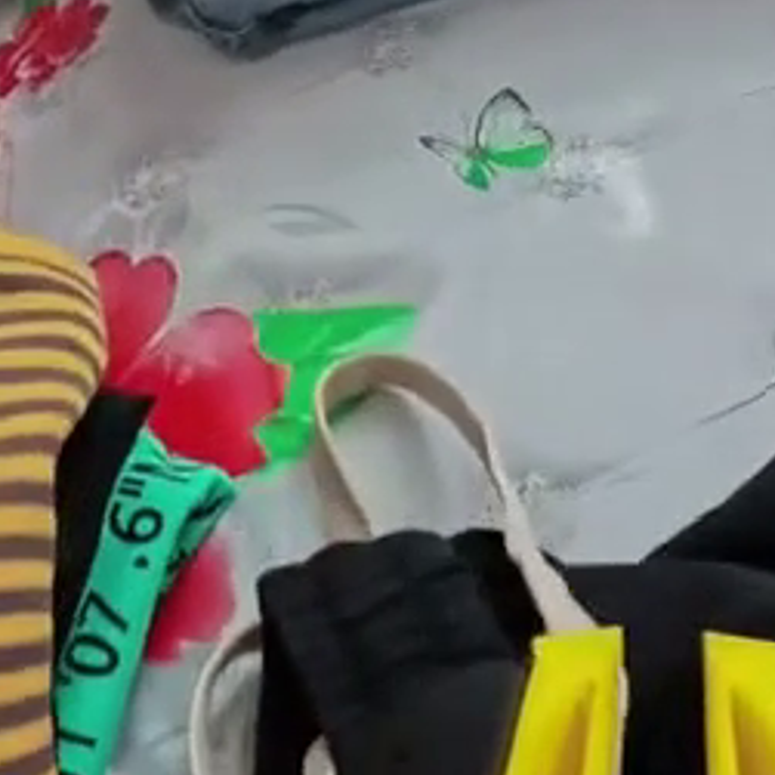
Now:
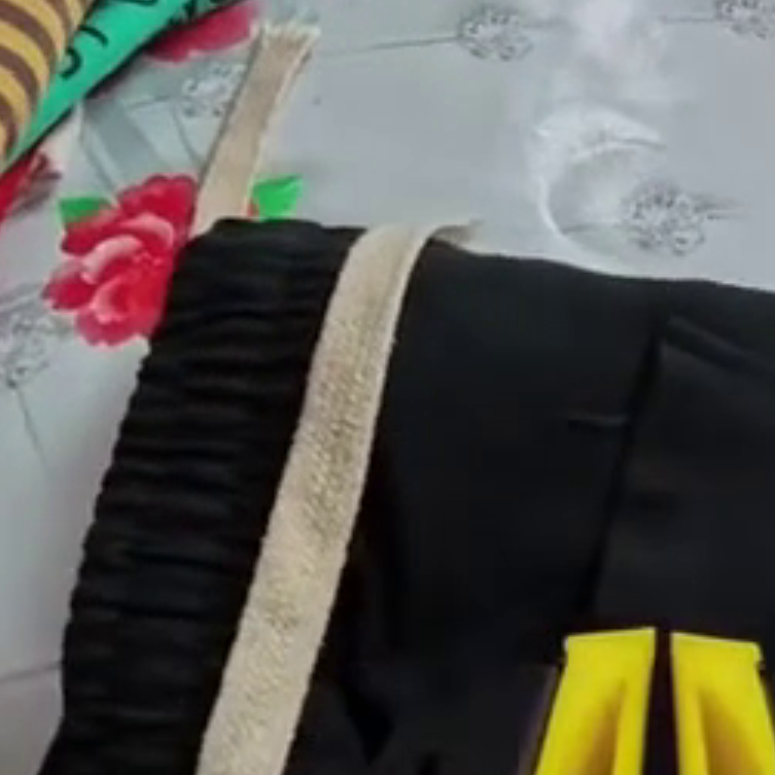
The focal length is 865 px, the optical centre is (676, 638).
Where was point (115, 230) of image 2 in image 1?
out of view
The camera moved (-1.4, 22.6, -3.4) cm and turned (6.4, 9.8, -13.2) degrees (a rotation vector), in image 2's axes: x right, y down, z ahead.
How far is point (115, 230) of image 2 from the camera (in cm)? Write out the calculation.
Match in image 1: out of view, so can't triangulate
Depth by eye ≈ 25.2 cm
